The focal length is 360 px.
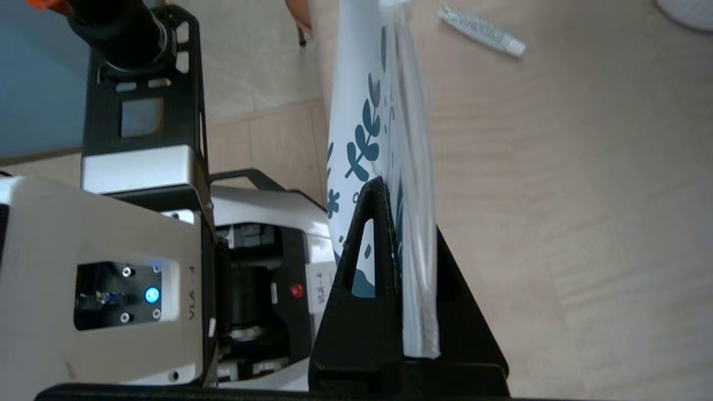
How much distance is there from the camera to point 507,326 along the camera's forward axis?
23.2 centimetres

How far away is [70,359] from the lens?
23.7 cm

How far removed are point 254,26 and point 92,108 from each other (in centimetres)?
109.3

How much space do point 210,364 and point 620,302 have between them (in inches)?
16.35

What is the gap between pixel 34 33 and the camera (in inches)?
32.59

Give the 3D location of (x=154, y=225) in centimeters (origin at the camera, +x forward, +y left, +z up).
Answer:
(35.6, 20.9, -2.5)

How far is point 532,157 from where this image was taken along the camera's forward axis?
265 millimetres

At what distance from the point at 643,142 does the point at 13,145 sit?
5.571 ft

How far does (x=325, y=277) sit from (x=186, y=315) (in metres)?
0.427

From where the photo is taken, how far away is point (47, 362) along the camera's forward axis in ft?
0.719

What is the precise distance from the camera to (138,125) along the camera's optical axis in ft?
1.618

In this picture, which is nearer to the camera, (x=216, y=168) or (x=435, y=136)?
(x=435, y=136)

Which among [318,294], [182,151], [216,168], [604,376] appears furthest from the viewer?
[216,168]

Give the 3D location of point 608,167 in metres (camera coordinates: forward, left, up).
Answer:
(0.258, -0.177, 0.024)

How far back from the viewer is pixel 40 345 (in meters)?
0.216

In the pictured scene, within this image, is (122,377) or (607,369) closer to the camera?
(607,369)

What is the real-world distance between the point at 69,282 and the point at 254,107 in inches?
45.23

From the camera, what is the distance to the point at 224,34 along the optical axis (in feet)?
4.705

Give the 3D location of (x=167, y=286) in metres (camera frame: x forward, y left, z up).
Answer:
(0.389, 0.215, -0.094)

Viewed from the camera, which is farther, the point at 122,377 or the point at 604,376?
the point at 122,377

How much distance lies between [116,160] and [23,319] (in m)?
0.311

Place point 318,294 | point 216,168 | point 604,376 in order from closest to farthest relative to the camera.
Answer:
point 604,376 → point 318,294 → point 216,168

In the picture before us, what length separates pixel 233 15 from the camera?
4.783 ft
